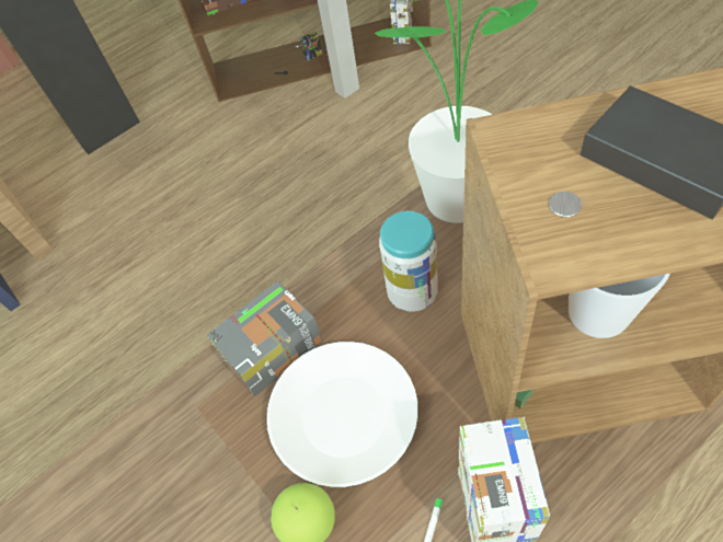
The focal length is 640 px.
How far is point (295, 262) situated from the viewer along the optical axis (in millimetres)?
1963

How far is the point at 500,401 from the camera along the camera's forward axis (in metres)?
0.672

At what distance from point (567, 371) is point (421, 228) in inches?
9.79

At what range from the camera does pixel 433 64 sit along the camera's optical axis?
32.10 inches

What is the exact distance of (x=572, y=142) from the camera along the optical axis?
53.0 cm

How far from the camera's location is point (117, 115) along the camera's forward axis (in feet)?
7.609

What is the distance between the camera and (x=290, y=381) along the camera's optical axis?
80.2cm

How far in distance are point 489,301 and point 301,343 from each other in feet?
0.935

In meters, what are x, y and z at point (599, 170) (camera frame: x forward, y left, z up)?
(0.511, -0.189, 0.080)

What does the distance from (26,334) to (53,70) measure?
84.9cm

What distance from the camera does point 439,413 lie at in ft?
2.544

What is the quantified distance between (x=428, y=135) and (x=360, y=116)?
4.786 ft

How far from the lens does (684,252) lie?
18.12 inches

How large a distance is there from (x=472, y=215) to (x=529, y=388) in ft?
0.565

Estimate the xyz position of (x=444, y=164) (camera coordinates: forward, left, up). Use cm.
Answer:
(83.7, -10.8, 13.8)

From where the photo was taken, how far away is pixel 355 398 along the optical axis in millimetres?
795

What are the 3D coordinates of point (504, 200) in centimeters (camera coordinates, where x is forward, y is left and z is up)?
(50.5, -11.3, 5.5)
